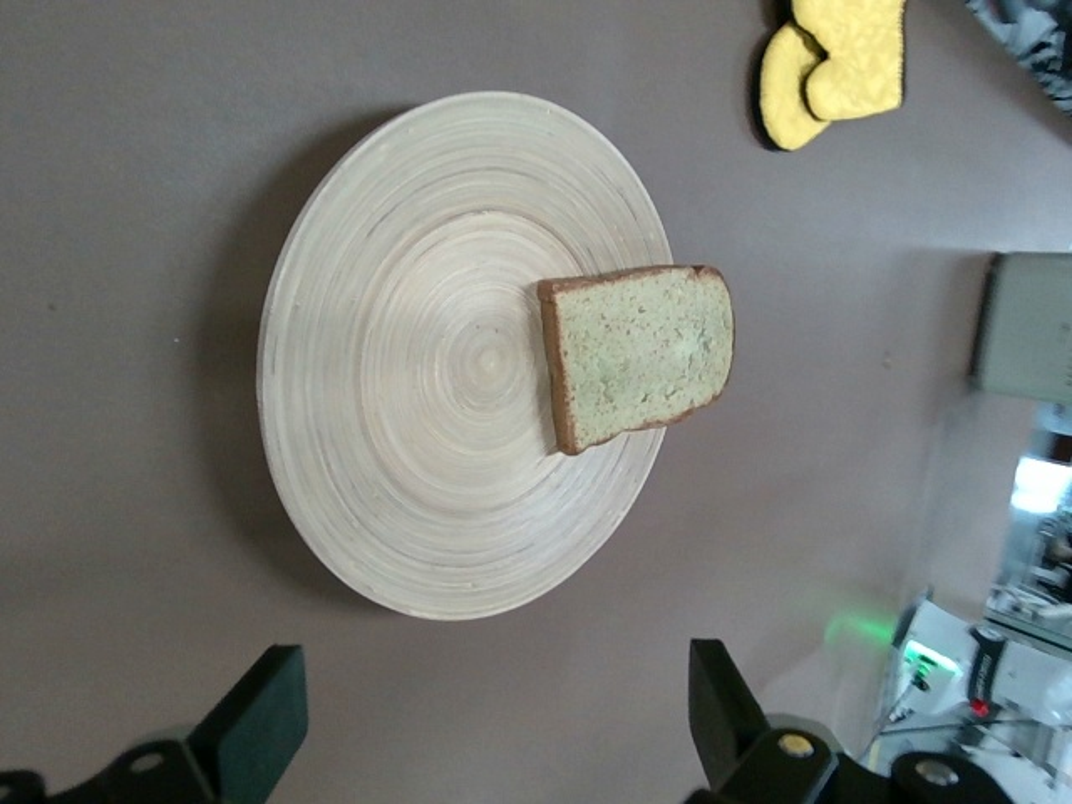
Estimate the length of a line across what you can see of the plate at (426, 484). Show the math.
Actual size ≈ 29.0 cm
Edges: (450, 619), (475, 94)
Size in the image = sqrt((475 - 450)^2 + (619 - 94)^2) = 526 px
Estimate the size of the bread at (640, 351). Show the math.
Actual size ≈ 10.8 cm
Edges: (631, 271), (650, 426)
Size in the image = sqrt((650 - 631)^2 + (426 - 271)^2) = 156 px
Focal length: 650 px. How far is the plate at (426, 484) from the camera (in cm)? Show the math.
Distance from the camera = focal length * actual size / size in the image = 650 * 29.0 / 526 = 35.8 cm
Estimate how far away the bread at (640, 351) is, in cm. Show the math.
Distance from the camera = focal length * actual size / size in the image = 650 * 10.8 / 156 = 45.0 cm
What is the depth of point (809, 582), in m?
0.83
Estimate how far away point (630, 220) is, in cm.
42.4
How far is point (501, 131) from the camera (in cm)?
34.4
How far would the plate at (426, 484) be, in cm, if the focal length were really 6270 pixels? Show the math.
Distance from the camera = focal length * actual size / size in the image = 6270 * 29.0 / 526 = 345.7 cm
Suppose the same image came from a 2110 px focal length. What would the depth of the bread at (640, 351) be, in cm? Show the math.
Distance from the camera = focal length * actual size / size in the image = 2110 * 10.8 / 156 = 146.1 cm
